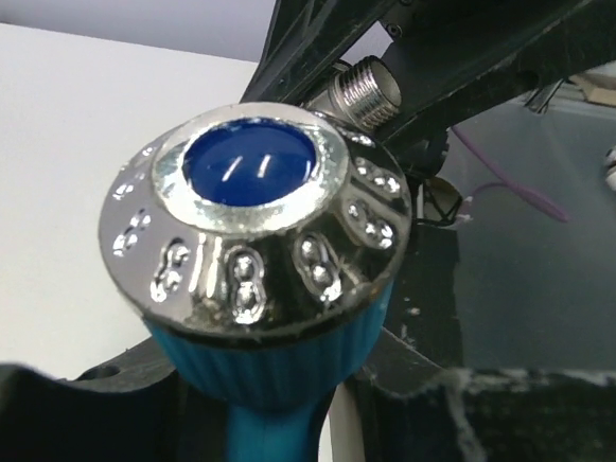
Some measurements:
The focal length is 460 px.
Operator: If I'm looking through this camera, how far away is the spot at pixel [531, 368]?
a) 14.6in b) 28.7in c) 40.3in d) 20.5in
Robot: d)
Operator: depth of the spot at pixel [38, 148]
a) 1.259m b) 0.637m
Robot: b)
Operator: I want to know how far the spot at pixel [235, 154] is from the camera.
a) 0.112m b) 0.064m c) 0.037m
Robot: b)
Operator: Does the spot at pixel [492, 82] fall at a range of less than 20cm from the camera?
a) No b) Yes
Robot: b)
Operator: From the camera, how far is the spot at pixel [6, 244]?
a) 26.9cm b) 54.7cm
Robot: b)
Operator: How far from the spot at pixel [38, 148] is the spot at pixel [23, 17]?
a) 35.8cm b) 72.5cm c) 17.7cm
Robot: a)
